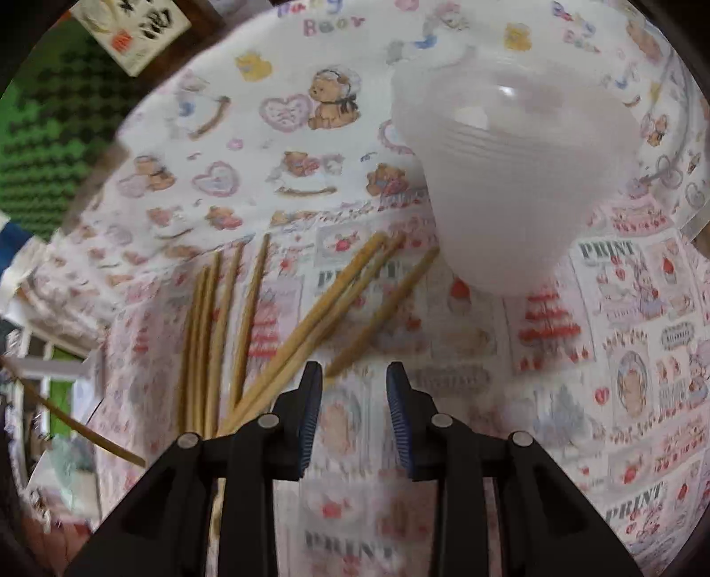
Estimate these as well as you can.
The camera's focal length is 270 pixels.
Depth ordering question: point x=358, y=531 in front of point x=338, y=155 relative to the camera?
yes
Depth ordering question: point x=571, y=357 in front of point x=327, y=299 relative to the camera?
yes
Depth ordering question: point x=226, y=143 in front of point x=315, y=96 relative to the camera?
no
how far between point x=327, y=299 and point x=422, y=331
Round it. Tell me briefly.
Straight-line distance, point x=327, y=299 to point x=422, y=331: 2 inches.
